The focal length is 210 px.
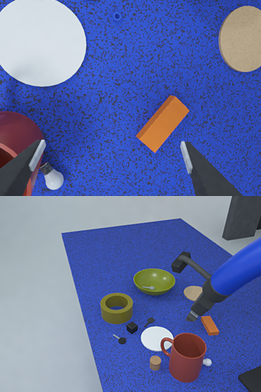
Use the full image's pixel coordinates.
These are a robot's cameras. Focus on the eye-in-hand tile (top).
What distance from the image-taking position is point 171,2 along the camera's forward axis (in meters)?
0.274

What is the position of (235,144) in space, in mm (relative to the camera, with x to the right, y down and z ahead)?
(165, 73, 333)

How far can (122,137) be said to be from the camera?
0.903ft

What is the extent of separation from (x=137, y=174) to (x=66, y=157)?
0.100 metres

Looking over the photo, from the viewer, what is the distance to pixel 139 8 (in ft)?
0.861

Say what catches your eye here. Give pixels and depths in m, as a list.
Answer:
- mug (1, 135): 0.157 m
- nut (118, 15): 0.253 m
- bulb (51, 176): 0.237 m
- block (163, 123): 0.273 m
- coaster (38, 41): 0.228 m

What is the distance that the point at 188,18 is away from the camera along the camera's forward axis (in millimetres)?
284

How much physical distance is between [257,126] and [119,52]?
0.834ft

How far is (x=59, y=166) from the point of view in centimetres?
25.5

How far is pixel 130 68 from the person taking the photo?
0.268 meters

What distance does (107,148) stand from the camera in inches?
10.66

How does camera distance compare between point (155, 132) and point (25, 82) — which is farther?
point (155, 132)

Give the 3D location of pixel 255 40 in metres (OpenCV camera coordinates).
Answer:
(0.186, -0.086, 0.316)

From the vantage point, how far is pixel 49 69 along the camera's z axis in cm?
23.5

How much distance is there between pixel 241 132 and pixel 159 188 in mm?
156

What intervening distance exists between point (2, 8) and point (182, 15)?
0.711 ft

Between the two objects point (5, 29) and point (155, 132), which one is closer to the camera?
point (5, 29)
